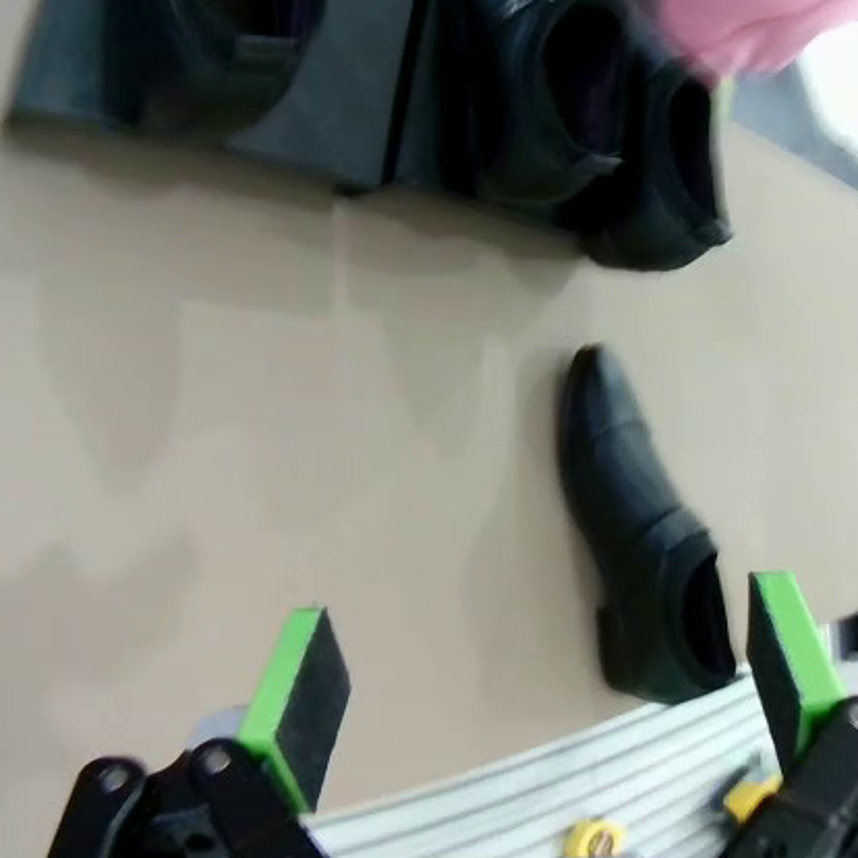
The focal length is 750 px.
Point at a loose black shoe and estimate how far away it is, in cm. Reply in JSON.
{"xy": [645, 550], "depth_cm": 50.2}
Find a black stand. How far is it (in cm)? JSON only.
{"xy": [77, 61], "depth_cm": 29.0}
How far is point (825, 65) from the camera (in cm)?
110.4
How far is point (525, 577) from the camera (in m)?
0.516
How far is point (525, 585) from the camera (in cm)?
51.5
